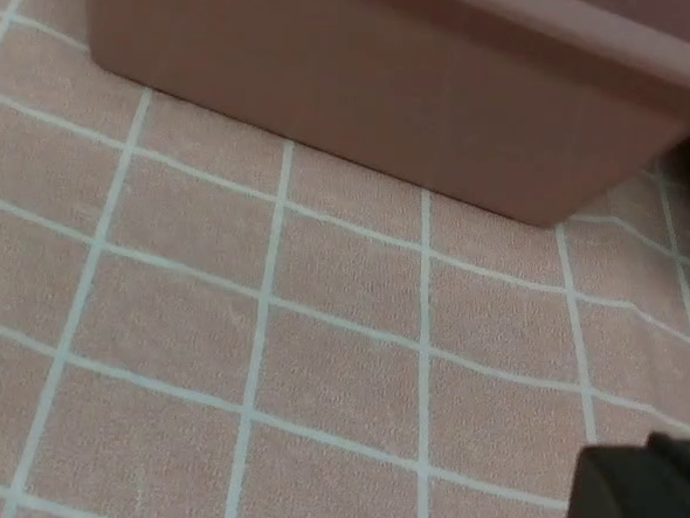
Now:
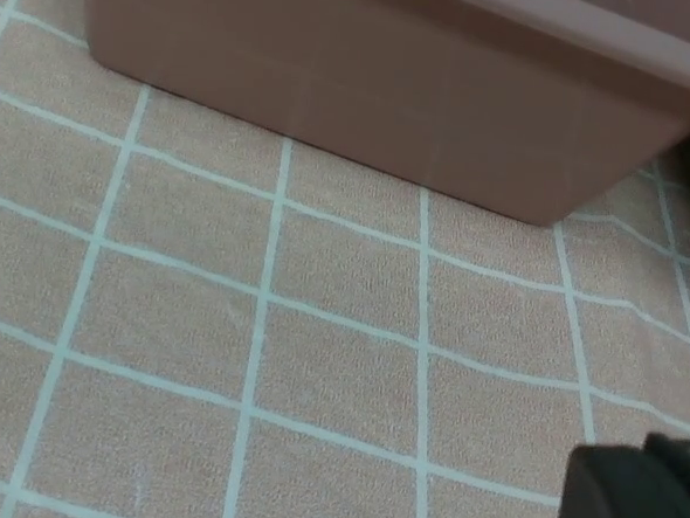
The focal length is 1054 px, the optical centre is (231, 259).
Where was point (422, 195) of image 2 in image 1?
[424, 197]
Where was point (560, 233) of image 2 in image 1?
[562, 234]
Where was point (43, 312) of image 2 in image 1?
[44, 316]
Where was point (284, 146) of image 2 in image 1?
[286, 149]
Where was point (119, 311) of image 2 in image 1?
[120, 315]
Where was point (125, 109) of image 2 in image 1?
[127, 112]
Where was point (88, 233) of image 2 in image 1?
[89, 236]
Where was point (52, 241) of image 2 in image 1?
[52, 245]
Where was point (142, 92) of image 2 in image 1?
[143, 96]
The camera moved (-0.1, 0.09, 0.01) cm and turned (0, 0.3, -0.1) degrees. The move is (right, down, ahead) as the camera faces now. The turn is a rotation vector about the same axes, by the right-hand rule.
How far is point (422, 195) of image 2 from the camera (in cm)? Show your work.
Match in image 1: (424, 197)
Lens distortion: small
With the camera's turn undone = (424, 197) rotated by (0, -0.3, 0.1) degrees = (418, 197)
Parallax in x = 418 - 422 = -4 px, too small to triangulate
Depth by eye ≈ 33.3 cm
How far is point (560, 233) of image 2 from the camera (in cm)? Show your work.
Match in image 1: (562, 234)
Lens distortion: small
With the camera's turn undone = (562, 234) rotated by (0, -0.3, 0.1) degrees = (556, 235)
Parallax in x = 556 - 560 = -4 px, too small to triangulate
Depth by eye ≈ 34.4 cm
